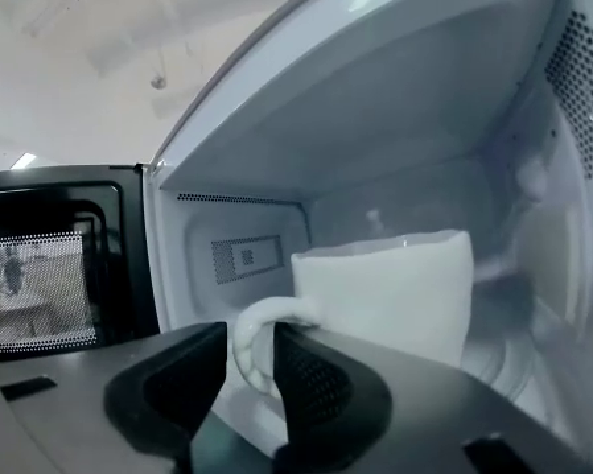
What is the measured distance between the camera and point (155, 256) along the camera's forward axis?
0.511 ft

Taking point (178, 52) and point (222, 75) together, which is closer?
point (222, 75)

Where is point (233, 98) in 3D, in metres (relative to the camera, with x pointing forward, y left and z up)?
(0.087, 0.030, 0.073)

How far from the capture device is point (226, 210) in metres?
0.236

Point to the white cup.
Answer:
(392, 289)

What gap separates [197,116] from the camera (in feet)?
0.352

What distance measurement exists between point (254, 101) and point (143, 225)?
0.499 feet

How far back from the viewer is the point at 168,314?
156 mm

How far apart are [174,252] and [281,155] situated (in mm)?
133

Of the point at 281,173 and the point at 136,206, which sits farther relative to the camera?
the point at 281,173

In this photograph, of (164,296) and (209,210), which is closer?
(164,296)

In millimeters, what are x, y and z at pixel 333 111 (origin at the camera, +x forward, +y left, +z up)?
(106, -24, 72)

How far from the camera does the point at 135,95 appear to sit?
175.8cm

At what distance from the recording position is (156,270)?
0.510 ft

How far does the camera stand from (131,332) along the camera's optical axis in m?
0.137

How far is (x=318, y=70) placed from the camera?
71mm

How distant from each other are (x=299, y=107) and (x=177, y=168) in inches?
4.06

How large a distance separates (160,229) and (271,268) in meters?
0.185
